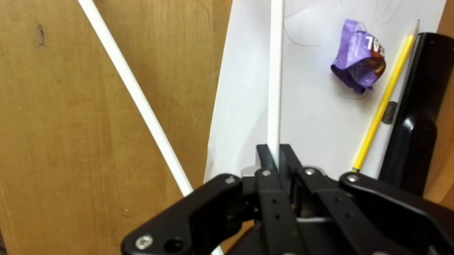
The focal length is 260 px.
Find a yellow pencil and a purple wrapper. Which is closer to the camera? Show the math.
Yellow pencil: at (407, 46), depth: about 25.3 cm
Purple wrapper: at (358, 66), depth: about 22.6 cm
Depths: 22.6 < 25.3
Closer: purple wrapper
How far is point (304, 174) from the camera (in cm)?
12.6
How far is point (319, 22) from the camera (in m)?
0.231
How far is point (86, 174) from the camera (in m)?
0.218
